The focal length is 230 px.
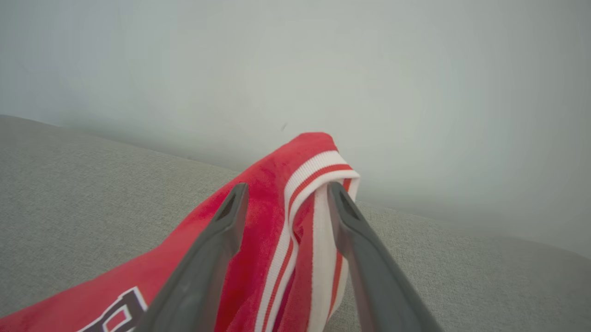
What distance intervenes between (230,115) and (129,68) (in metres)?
0.198

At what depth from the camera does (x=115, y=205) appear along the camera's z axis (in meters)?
0.239

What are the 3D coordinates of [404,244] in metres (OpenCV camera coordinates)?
(0.110, 0.063, 0.230)

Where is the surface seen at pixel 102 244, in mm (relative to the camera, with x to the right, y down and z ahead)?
(-182, 57, 203)

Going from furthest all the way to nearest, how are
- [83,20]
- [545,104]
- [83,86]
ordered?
[83,86] > [83,20] > [545,104]

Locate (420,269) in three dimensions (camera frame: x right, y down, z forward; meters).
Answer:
(0.115, 0.081, 0.207)

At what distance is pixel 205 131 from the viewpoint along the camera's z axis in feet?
1.411

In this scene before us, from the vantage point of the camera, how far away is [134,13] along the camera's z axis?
1.066 ft

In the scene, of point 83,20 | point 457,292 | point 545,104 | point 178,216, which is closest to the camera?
point 457,292

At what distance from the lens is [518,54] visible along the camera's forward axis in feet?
0.801

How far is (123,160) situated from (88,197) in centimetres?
7.7

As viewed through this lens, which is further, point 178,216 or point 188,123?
point 188,123

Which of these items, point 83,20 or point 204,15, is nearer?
point 204,15

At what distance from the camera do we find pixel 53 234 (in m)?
0.206

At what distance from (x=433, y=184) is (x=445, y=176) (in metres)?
0.023

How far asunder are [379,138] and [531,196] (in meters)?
0.258

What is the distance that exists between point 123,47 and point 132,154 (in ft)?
0.652

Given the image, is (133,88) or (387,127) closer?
(387,127)

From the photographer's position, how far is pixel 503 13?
0.226 metres

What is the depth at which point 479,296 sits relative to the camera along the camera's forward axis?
0.627 ft

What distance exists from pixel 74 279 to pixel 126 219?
65mm

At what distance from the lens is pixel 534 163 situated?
311 millimetres

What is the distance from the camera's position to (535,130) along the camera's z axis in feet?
0.937
